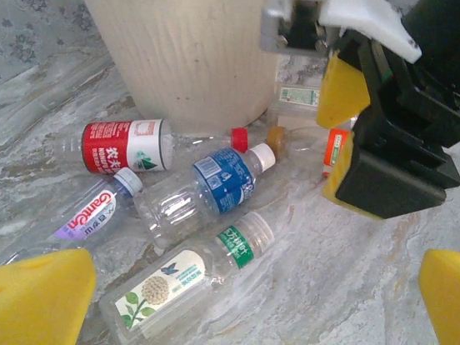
Operator: If x were measured rightward from the left edge, which of the red-labelled bottle near (122,145) and the image centre would have the higher x, the centre or the object? Answer in JSON.
Robot: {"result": "the centre"}
Operator: Sweeping left in the camera image, does the gripper travel toward or away from the green-banded bottle near (181,275)? Answer in JSON.
Robot: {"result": "toward"}
Operator: Would moving the green-banded bottle near (181,275) leftward in the camera view bring it horizontally closer to the purple-lettered bottle near (89,212)? Answer in JSON.
Robot: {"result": "yes"}
Operator: Coming at the purple-lettered bottle near (89,212) from the side opposite the gripper: is that from the left or right in the image? Answer in JSON.
Robot: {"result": "left"}
Operator: Would the red-labelled bottle near (122,145) get closer to the centre if the camera's view shifted right? Answer in JSON.
Robot: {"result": "no"}
